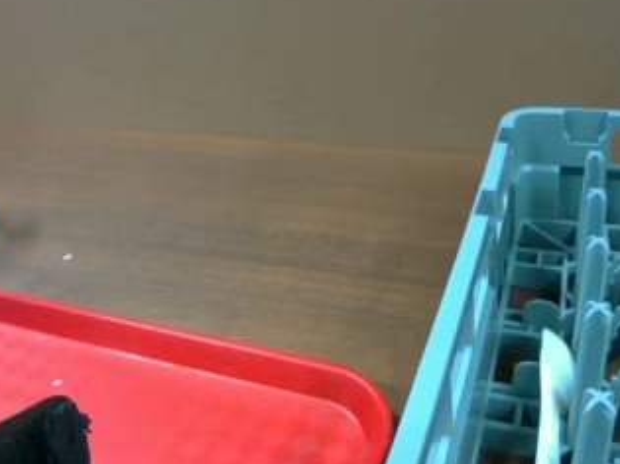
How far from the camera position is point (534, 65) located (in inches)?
21.71

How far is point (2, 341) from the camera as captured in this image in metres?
0.43

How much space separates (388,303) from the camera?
42.5 cm

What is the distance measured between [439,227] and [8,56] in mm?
573

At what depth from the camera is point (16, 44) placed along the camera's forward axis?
0.77 metres

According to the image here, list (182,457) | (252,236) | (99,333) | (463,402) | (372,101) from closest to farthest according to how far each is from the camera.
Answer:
(463,402) < (182,457) < (99,333) < (252,236) < (372,101)

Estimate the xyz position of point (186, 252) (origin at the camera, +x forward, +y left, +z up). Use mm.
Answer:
(511, 94, -15)

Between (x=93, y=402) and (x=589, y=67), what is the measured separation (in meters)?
0.47

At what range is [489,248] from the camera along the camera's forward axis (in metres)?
0.32

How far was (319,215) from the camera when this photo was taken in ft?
1.77

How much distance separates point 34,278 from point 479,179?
37.1cm

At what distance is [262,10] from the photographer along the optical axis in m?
0.63

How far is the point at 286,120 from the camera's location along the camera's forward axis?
2.238 ft

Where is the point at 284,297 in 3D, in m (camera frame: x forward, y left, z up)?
(0.445, 0.016, -0.044)

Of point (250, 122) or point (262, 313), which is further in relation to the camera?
point (250, 122)

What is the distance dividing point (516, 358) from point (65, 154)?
1.793 ft

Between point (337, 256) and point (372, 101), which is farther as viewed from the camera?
point (372, 101)

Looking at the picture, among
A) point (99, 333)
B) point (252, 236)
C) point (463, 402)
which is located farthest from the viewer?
point (252, 236)

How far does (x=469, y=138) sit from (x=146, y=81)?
36.3cm

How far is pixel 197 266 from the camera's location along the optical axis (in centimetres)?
49.2

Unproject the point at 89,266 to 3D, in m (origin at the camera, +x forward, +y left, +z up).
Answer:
(0.509, 0.164, -0.025)

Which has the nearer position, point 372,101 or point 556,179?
point 556,179

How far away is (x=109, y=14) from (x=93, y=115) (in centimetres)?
12.9
